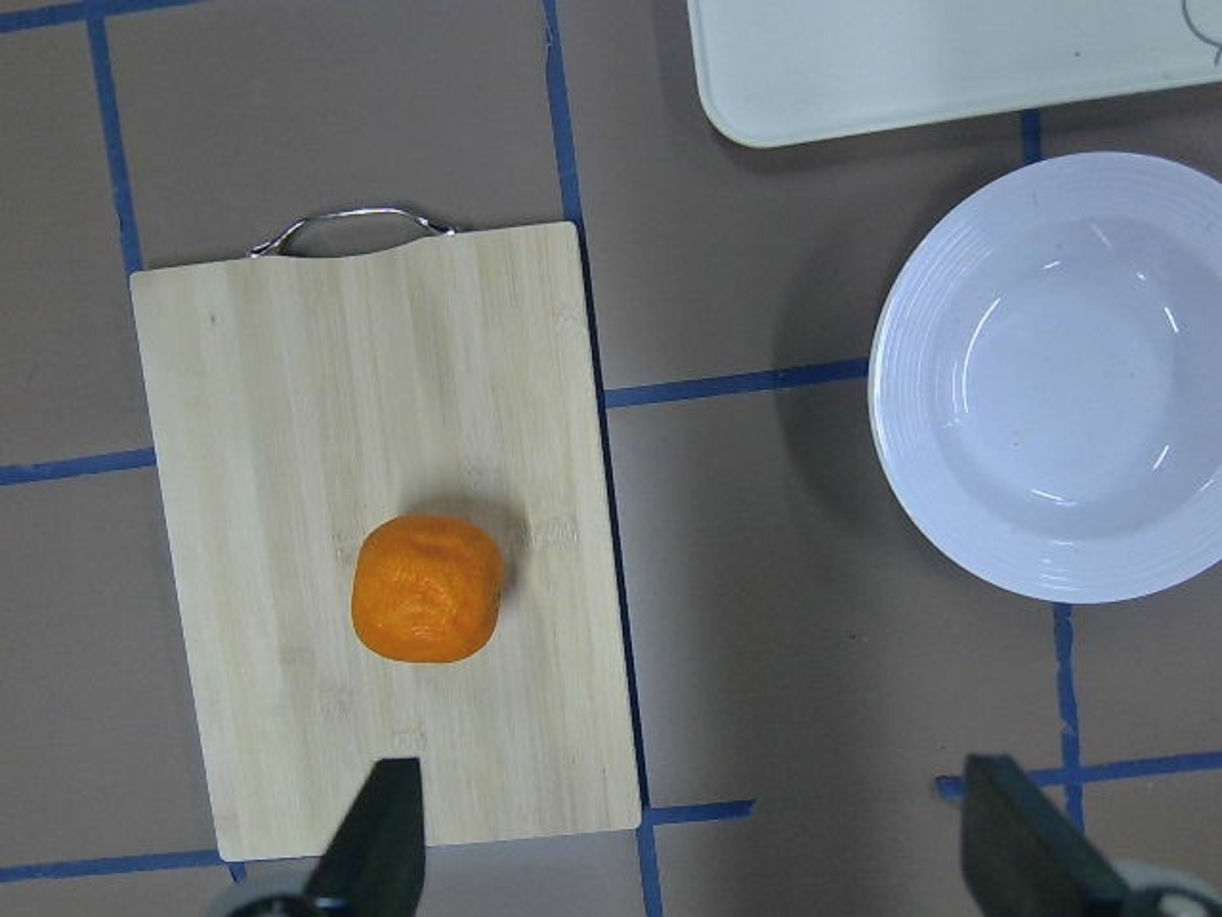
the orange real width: 3 in.
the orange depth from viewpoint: 16 in.
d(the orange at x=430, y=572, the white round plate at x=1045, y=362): 13 in.
